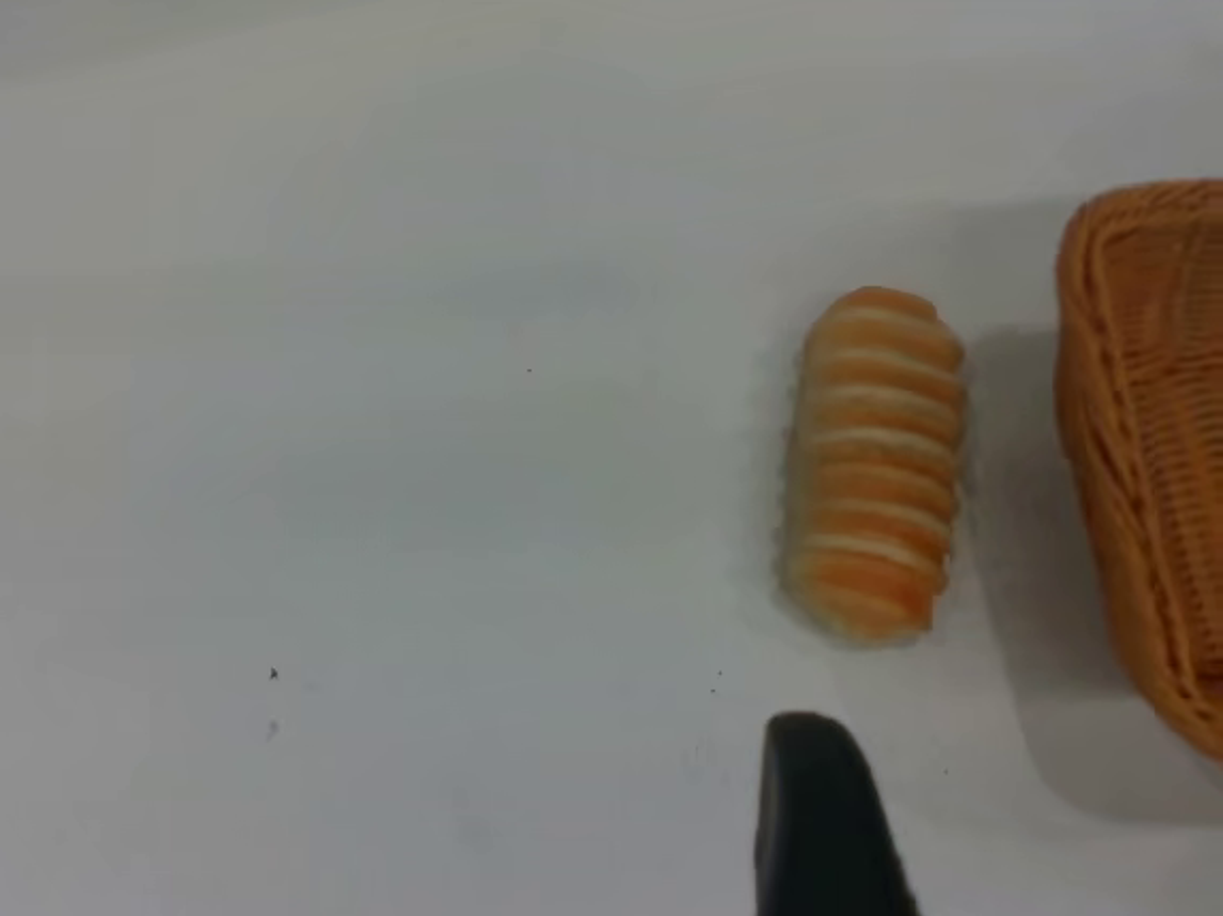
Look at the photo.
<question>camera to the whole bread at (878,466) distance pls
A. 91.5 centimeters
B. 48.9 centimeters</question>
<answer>B</answer>
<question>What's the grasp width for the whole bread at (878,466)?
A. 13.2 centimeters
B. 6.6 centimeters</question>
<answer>B</answer>
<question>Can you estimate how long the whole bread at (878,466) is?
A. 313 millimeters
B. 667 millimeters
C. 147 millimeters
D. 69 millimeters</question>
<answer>C</answer>
